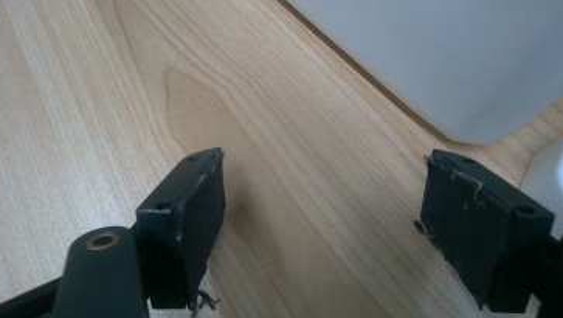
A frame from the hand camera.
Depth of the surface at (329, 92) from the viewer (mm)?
Maybe 130 mm.
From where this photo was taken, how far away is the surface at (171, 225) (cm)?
That's 6.3 cm.
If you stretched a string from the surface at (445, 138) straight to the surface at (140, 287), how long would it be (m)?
The distance is about 0.107 m.
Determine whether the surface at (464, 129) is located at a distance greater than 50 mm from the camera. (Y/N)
Y.
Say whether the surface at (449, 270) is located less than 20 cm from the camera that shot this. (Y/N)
Y.
